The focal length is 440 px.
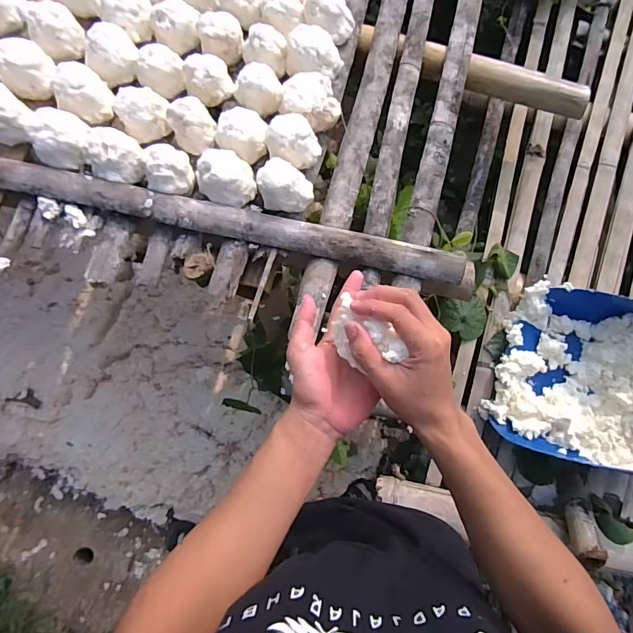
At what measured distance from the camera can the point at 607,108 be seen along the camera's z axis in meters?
0.856

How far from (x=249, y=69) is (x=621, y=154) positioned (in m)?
0.735

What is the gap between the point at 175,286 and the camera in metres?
1.235

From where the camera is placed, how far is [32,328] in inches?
49.56

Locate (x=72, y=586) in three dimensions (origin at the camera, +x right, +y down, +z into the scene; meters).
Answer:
(-0.638, 0.731, 1.229)

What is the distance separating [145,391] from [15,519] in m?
0.522

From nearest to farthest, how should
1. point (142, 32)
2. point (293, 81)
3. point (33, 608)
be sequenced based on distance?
point (293, 81) → point (142, 32) → point (33, 608)

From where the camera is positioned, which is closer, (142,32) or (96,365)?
(142,32)

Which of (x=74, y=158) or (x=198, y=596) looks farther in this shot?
(x=74, y=158)

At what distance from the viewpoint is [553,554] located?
341mm

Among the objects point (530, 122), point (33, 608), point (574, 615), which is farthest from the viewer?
point (33, 608)

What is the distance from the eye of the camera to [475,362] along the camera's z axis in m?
0.782

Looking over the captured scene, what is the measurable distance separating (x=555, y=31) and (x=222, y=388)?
3.784 ft

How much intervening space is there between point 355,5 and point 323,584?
34.73 inches

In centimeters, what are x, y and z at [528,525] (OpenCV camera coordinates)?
(19.1, 18.7, 35.5)

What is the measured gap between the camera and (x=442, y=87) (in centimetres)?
73.5

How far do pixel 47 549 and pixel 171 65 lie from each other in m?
1.254

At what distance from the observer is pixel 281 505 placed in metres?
0.394

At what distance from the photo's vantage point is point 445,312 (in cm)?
77.6

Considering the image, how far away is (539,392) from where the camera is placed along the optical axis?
2.426ft

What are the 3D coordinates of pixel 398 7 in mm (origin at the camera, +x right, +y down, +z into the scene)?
(156, -546, 795)

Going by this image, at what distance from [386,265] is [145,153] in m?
0.370
